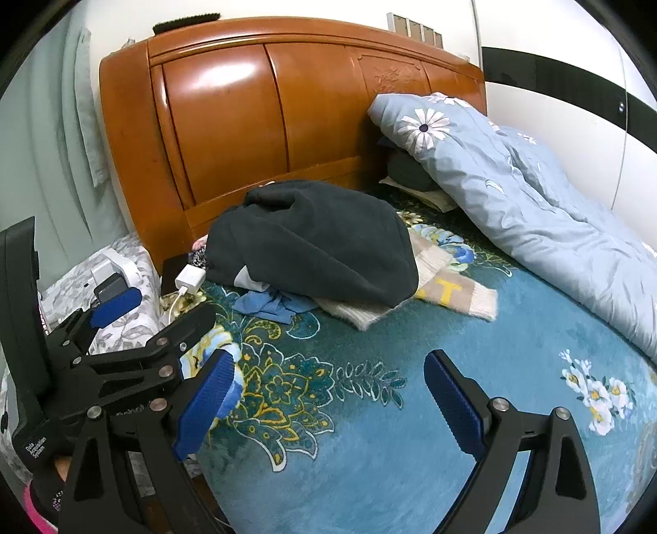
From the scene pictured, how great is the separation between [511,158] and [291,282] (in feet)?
2.53

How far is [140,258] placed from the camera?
463mm

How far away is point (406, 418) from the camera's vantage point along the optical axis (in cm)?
26.8

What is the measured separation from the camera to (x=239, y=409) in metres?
0.29

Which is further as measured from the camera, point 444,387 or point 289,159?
point 289,159

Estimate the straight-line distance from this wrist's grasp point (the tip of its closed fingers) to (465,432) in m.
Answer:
0.08

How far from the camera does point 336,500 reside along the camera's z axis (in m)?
0.20

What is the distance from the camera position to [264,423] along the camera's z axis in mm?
275

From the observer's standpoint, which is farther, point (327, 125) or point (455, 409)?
point (327, 125)

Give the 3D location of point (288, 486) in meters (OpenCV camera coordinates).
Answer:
(-0.044, 0.227, 0.213)

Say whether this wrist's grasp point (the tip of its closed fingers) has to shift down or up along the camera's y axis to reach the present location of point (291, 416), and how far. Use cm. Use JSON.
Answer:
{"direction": "down", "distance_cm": 13.0}

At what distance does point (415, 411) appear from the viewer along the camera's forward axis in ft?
0.90

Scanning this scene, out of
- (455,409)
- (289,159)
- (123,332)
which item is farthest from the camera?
(289,159)

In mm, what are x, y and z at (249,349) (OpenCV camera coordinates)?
(-120, 102, 367)

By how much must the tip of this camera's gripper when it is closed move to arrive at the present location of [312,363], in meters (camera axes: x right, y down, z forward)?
(-0.022, 0.077, 0.216)

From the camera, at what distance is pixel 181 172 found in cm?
47.4

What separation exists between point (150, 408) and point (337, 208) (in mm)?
441

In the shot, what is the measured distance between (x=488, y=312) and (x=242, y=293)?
447mm

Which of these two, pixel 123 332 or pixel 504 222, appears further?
pixel 504 222

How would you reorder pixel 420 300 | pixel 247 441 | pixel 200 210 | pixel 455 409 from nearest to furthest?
pixel 455 409
pixel 247 441
pixel 420 300
pixel 200 210

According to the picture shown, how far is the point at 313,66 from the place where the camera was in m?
0.50

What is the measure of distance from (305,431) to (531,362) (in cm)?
35.7

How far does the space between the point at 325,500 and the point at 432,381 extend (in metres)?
0.22

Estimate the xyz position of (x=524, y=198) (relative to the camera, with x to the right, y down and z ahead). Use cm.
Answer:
(55.9, -24.0, 52.2)

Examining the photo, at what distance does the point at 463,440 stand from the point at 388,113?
72.2cm

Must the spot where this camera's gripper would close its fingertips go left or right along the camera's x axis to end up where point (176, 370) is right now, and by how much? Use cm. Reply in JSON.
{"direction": "left", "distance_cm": 6.5}

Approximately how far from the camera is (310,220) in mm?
425
